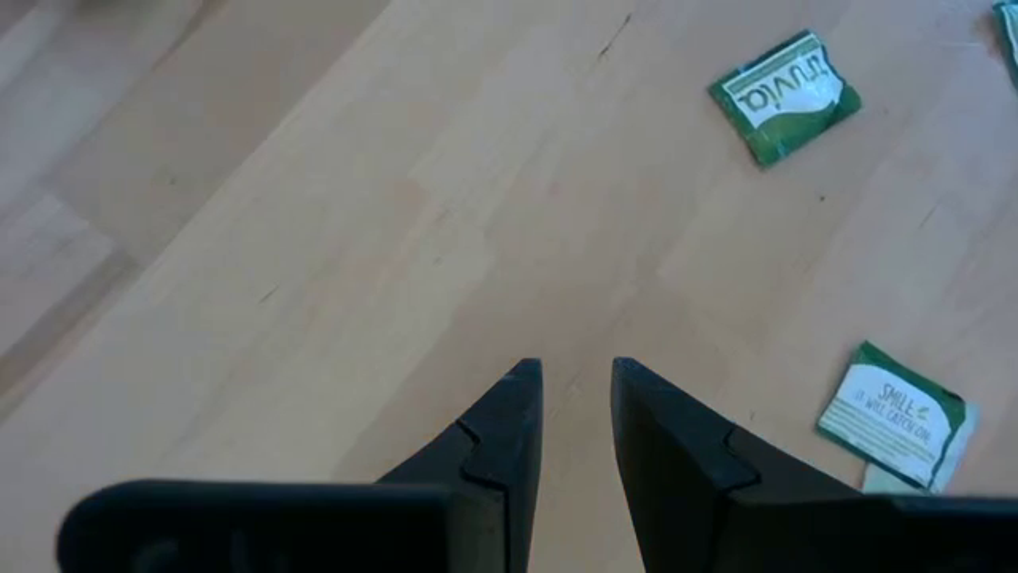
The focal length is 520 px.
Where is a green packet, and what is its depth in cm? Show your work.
Position in the image: (783, 97)
Edge pixels: (761, 58), (812, 138)
Apparent size = √((812 - 761)² + (138 - 58)²) = 95 px
True size ≈ 3.8 cm
Distance from the camera = focal length × true size / apparent size = 520 × 3.8 / 95 = 20.8 cm
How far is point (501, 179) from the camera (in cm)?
18.9
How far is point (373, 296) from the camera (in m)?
0.180
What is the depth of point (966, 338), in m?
0.197
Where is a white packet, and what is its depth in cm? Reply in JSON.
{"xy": [894, 417], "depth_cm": 18.8}
